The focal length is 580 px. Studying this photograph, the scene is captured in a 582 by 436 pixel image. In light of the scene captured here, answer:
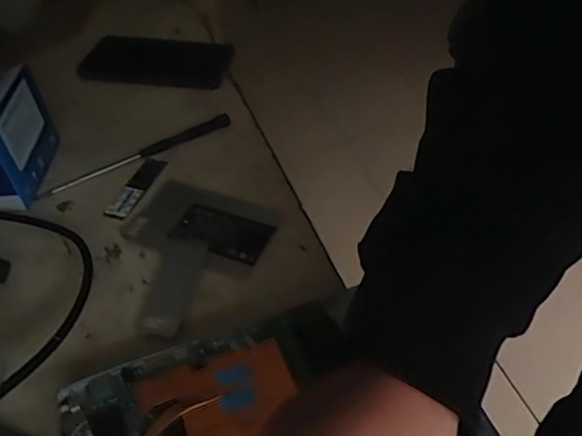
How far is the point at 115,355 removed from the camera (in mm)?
378

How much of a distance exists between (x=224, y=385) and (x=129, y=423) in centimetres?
5.7

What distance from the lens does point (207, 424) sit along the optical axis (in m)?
0.33

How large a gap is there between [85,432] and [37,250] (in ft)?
0.54

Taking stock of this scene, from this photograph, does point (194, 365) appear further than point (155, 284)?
No

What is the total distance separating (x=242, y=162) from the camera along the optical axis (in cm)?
53.0

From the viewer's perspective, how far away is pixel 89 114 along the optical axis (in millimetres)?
564

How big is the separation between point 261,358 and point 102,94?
1.154 ft

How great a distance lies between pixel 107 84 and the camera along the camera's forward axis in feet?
1.94

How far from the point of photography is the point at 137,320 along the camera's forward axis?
0.41 metres

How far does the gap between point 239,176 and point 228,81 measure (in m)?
0.14

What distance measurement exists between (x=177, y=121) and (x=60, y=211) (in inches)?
5.79

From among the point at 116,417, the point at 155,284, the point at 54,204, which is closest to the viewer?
the point at 116,417

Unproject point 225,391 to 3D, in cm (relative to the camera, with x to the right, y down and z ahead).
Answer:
(-3.8, 10.2, 34.3)

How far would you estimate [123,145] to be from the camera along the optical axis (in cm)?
53.4

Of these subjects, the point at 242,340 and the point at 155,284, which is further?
the point at 155,284

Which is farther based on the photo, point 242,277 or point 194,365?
point 242,277

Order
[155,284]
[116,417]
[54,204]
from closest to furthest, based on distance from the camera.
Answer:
[116,417]
[155,284]
[54,204]

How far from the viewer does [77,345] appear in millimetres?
390

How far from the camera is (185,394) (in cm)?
34.3

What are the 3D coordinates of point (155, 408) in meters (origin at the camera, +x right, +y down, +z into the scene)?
(-0.078, 0.110, 0.338)

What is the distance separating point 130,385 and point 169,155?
0.24 m

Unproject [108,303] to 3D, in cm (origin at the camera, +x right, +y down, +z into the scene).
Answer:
(-12.8, 6.0, 41.1)
